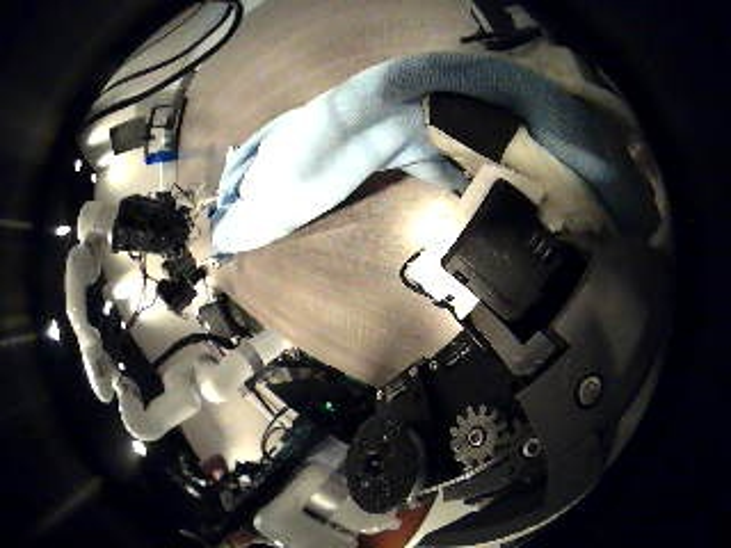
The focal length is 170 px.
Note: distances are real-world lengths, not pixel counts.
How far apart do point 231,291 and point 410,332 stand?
0.537 meters

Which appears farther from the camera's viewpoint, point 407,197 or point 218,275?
point 218,275

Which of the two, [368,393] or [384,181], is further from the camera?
[368,393]

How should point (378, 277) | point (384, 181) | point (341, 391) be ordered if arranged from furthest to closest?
point (341, 391)
point (378, 277)
point (384, 181)

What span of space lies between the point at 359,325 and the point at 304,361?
46.5 cm

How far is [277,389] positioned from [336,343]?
1.328 ft

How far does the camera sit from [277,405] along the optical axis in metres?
3.257

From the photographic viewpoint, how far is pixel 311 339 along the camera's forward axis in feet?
0.982

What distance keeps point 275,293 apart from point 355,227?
0.225m

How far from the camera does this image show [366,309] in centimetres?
20.7

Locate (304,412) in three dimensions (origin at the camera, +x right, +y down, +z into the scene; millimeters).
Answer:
(-156, 407, 388)

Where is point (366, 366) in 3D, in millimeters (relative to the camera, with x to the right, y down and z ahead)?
(11, 153, 249)

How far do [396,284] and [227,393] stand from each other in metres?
0.514

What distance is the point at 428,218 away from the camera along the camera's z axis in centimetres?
13.7

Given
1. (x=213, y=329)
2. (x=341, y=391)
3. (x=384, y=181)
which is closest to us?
(x=384, y=181)

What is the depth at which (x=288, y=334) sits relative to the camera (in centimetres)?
34.3

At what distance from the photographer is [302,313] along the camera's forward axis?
0.283 meters

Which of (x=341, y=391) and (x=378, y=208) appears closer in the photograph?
(x=378, y=208)

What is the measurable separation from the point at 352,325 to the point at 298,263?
0.118m

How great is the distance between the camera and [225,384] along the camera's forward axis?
31.6cm

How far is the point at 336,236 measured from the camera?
0.191 metres

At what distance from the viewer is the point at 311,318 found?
274 millimetres

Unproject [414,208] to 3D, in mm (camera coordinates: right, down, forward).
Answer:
(47, -53, 140)
